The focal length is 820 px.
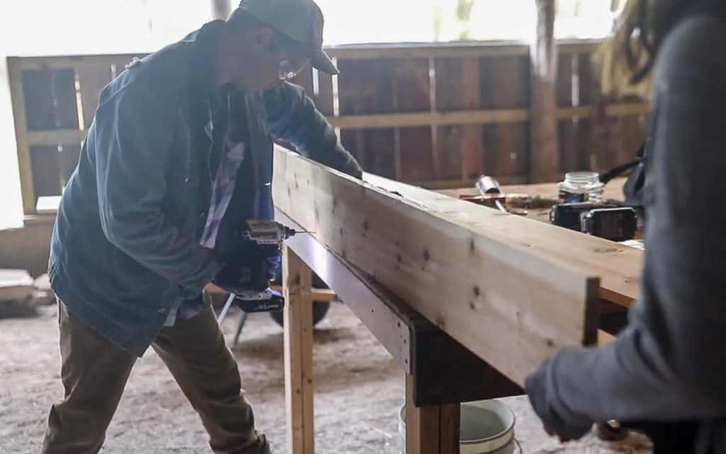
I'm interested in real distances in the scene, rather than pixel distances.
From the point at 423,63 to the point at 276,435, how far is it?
2779 mm

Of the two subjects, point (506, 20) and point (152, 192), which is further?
point (506, 20)

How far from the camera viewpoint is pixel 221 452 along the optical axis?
2.39m

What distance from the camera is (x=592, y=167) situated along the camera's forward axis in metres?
5.44

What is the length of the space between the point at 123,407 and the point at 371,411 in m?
1.01

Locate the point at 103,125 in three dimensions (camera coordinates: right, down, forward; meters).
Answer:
(-0.60, -0.23, 1.88)

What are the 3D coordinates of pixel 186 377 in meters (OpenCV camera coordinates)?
(-0.50, 0.42, 2.31)

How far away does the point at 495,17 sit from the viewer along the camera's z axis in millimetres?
5566

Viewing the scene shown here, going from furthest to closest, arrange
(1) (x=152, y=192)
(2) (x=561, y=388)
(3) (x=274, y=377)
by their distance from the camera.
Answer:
(3) (x=274, y=377) → (1) (x=152, y=192) → (2) (x=561, y=388)

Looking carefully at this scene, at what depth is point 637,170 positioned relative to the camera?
2.18 meters

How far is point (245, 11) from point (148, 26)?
11.9 ft

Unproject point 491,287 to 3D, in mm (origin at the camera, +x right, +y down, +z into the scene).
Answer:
(175, 83, 1115)

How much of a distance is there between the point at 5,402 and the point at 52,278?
1562mm

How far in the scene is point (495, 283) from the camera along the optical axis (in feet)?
3.61

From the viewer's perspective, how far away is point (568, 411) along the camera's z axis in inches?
35.3

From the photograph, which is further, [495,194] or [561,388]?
[495,194]

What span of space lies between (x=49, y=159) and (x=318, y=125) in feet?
9.78

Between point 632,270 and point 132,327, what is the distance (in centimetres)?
120

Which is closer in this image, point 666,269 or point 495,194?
point 666,269

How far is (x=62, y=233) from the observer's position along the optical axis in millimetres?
2080

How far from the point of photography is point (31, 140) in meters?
4.81

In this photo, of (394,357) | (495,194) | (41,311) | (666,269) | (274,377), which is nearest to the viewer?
(666,269)

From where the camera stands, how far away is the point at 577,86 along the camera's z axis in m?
5.39
